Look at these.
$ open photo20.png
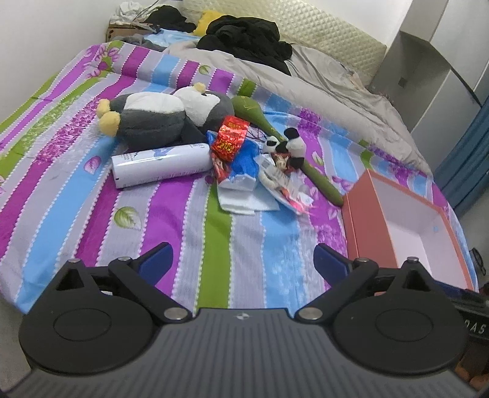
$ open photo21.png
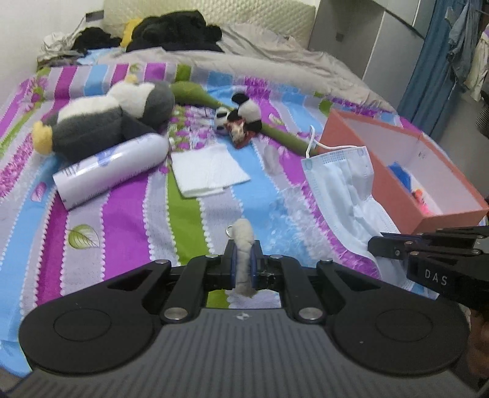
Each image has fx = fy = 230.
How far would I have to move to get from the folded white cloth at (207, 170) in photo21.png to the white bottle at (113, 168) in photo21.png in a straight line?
About 165 millimetres apart.
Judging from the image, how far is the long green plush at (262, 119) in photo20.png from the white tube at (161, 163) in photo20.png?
Roughly 360 millimetres.
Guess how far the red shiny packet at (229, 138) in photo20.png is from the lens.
Somewhere near 473 millimetres.
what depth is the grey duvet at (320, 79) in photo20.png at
Roughly 1007 millimetres.
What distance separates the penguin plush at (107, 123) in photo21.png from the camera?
About 345 millimetres.
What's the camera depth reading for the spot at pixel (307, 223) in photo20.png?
Roughly 467 millimetres from the viewpoint.
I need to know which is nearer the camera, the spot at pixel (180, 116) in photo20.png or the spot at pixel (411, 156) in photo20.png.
It's the spot at pixel (180, 116) in photo20.png.
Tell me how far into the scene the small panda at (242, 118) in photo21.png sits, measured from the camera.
I'd estimate 492 millimetres.
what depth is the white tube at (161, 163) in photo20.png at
It's roughly 398 millimetres from the lens.
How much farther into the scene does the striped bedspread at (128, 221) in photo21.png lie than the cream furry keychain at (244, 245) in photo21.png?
Around 147 millimetres, I think.
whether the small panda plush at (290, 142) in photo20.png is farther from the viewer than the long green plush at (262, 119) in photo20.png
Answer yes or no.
no
